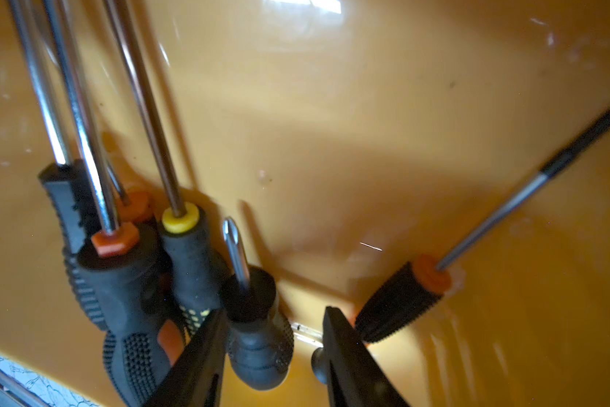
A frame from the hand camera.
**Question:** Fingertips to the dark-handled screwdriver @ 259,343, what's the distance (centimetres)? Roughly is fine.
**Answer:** That's about 2 centimeters.

